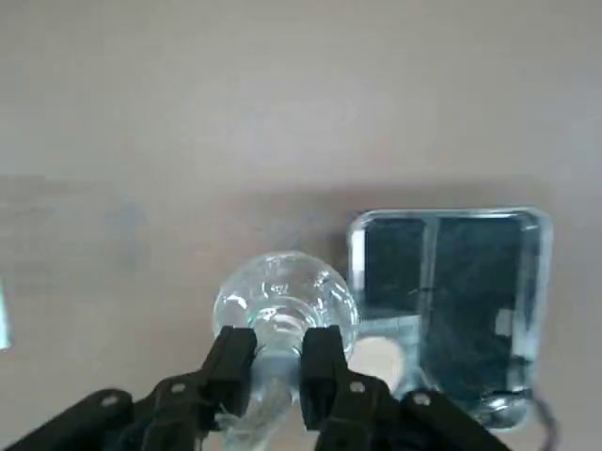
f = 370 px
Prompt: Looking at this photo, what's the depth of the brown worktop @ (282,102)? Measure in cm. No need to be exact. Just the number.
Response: 39

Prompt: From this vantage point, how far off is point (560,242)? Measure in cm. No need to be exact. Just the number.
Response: 40

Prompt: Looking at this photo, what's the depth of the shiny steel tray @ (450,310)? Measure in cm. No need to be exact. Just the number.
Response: 42

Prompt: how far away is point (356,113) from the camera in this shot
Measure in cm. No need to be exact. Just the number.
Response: 38

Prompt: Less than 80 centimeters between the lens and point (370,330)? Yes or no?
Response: yes

